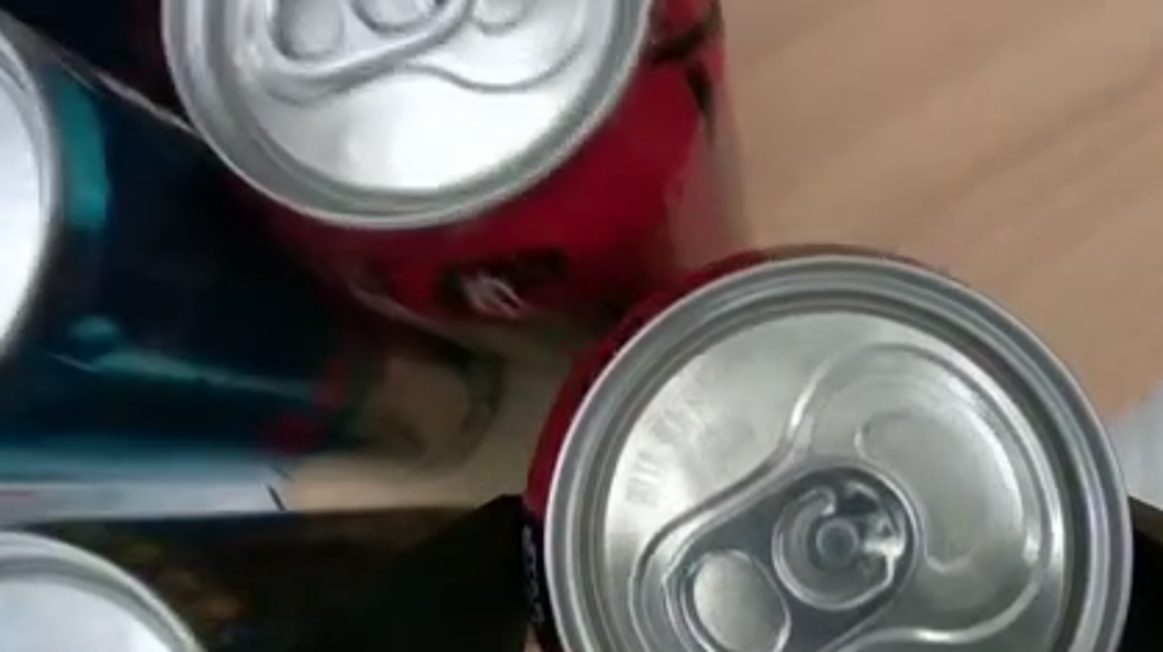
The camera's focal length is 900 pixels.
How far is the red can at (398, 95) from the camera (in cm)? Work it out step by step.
Actual size ≈ 5.9 cm
Endpoints: (184, 95), (723, 95)
Size in the image = 723 - 184 = 539 px
Depth = focal length × actual size / size in the image = 900 × 5.9 / 539 = 9.9 cm
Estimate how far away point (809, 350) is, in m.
0.086
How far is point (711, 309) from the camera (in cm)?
8.6
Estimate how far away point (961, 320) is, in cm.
8.5
